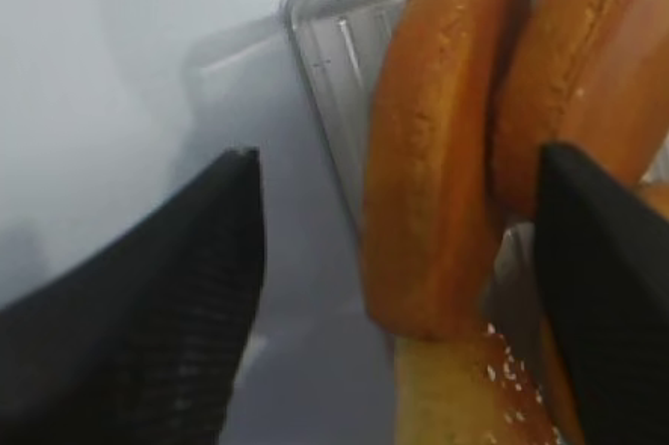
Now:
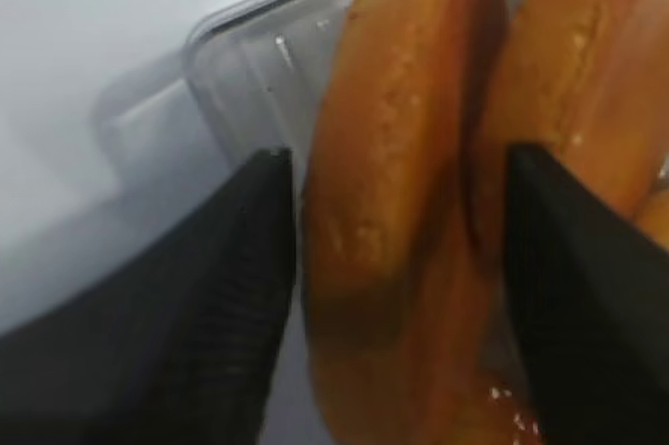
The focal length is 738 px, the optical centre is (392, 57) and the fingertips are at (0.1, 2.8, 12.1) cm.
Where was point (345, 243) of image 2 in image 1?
[403, 129]
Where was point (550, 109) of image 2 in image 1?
[562, 63]
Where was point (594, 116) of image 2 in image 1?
[596, 79]
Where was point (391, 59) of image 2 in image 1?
[449, 6]
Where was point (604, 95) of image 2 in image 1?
[607, 65]
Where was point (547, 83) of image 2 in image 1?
[561, 43]
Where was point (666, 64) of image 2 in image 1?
[658, 62]
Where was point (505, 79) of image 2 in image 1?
[529, 38]
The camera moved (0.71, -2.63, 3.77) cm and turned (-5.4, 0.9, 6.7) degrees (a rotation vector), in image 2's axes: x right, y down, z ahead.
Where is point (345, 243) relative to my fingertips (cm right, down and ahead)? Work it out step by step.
Same point in image 1: (403, 129)
Lens distortion: small
Without the rotation = (403, 129) rotated by (5.4, -0.9, -6.7) degrees = (396, 58)
Shift in y = 58 − 243 = -185 px
Pixels from centre = 58 − 57 = 1 px
Depth = (focal length × move down − pixels from centre × move ahead) / shift = (738 × (-2.63) − 1 × 3.77) / (-185) = (-1940.94 − 3.77) / (-185) = -1944.71 / (-185) = 10.5 cm
Right of the camera = (x − centre x) × depth / focal length = (345 − 392) × 10.5 / 738 = -0.7 cm
Down from the camera = (y − centre y) × depth / focal length = (243 − 57) × 10.5 / 738 = 2.6 cm
Offset = (right, down, depth) − fingertips = (-0.7, 2.6, 10.5) − (0.1, 2.8, 12.1) = (-0.8, -0.2, -1.6) cm
If I closed now, would that point be between the fingertips? yes
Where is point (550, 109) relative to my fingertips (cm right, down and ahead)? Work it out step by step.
Same point in image 1: (562, 63)
Lens distortion: small
Without the rotation = (562, 63) rotated by (5.4, -0.9, -6.7) degrees = (546, -26)
Shift in y = -26 − 109 = -135 px
Pixels from centre = -26 − 57 = -83 px
Depth = (focal length × move down − pixels from centre × move ahead) / shift = (738 × (-2.63) − (-83) × 3.77) / (-135) = (-1940.94 − (-312.91)) / (-135) = -1628.03 / (-135) = 12.1 cm
Right of the camera = (x − centre x) × depth / focal length = (550 − 392) × 12.1 / 738 = 2.6 cm
Down from the camera = (y − centre y) × depth / focal length = (109 − 57) × 12.1 / 738 = 0.9 cm
Offset = (right, down, depth) − fingertips = (2.6, 0.9, 12.1) − (0.1, 2.8, 12.1) = (2.5, -1.9, 0.0) cm
If I closed now, would that point be between the fingertips? no
